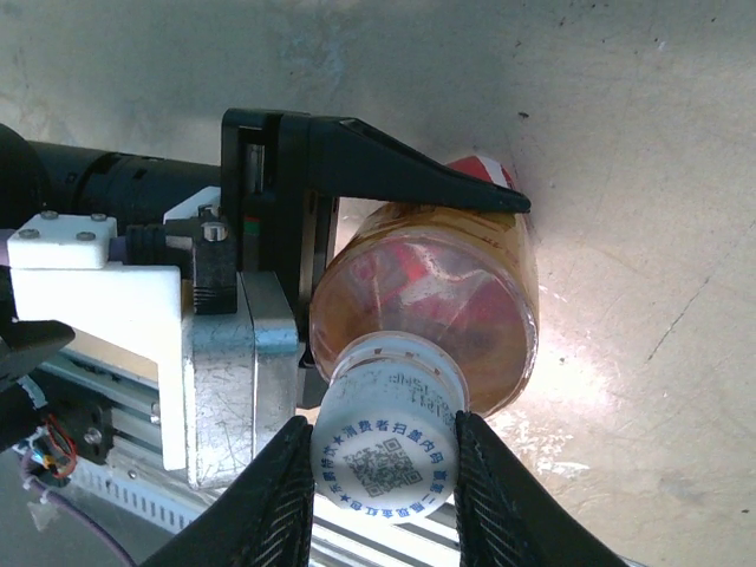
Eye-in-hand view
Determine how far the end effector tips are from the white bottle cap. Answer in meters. 0.010 metres
